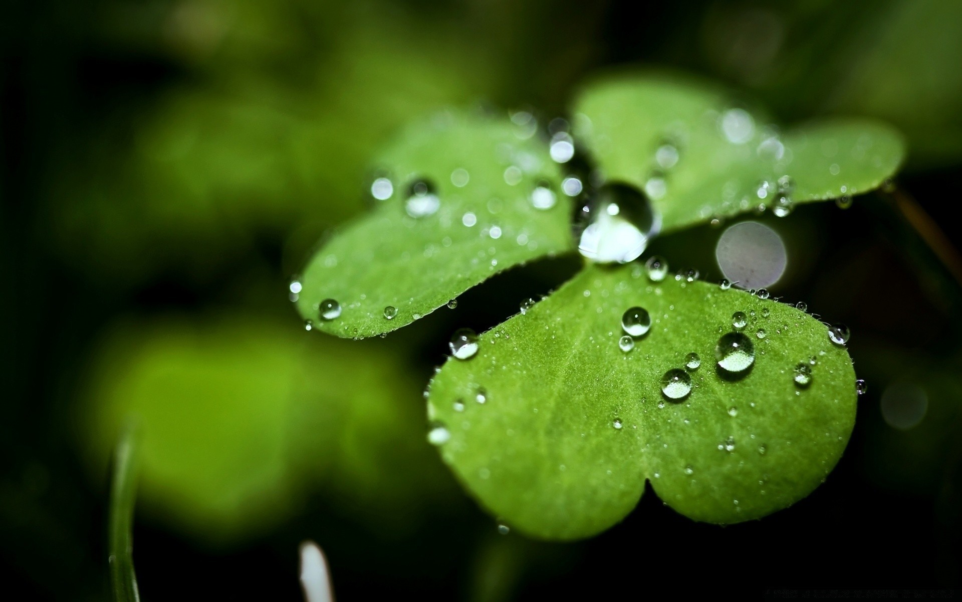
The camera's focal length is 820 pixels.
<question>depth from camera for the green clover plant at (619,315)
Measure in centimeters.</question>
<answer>2.8 cm</answer>
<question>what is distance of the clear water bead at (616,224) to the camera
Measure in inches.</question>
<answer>1.2 in</answer>
